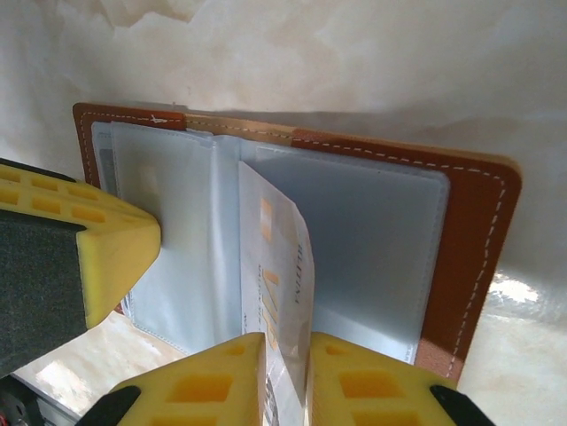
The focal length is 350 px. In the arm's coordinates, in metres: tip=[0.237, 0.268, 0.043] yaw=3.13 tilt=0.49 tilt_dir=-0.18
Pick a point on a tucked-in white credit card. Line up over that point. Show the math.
Tucked-in white credit card: at (276, 257)
Spot straight below the gripper: (295, 335)
Offset right in the picture ≈ -0.009 m
Offset up in the picture ≈ 0.019 m
Picture right, in the arm's axes = (cos(yaw), sin(yaw)) = (cos(3.13), sin(3.13)) = (-1.000, 0.012)
Picture up, in the arm's axes = (-sin(yaw), cos(yaw)) = (-0.012, -1.000)
Move = offset right × picture right + offset up × picture up = -0.009 × (-1.000, 0.012) + 0.019 × (-0.012, -1.000) = (0.009, -0.019) m
New position = tip + move = (0.237, 0.268) + (0.009, -0.019) = (0.246, 0.249) m
Length of the move = √(0.009² + (-0.019)²) = 0.021 m
Lined up to begin with (within 0.02 m)? 0.021 ≥ 0.02, so no
